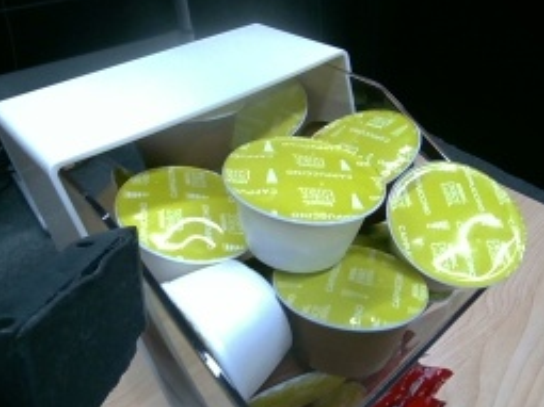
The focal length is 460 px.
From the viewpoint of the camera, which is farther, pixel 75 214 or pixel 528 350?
pixel 528 350

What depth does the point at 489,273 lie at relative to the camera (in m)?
0.158

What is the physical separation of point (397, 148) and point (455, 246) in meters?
0.044

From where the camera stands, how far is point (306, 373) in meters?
0.159

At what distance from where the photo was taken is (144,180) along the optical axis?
178 millimetres

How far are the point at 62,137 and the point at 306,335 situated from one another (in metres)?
0.104

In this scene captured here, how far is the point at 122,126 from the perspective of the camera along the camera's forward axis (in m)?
0.165

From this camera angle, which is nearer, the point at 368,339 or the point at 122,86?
the point at 368,339

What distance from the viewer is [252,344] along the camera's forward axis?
137 mm

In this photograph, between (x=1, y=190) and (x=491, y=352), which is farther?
(x=1, y=190)

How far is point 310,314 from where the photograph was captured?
140 mm

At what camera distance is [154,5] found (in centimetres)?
180.6

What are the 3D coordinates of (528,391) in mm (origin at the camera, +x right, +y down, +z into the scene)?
(196, 144, 334)

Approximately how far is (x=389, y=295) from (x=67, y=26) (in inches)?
73.04

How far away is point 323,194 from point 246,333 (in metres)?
0.047

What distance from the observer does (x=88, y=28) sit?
5.716ft

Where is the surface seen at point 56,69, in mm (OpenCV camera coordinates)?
(-752, -470, 1693)

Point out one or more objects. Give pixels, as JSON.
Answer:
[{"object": "clear box", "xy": [203, 378]}]
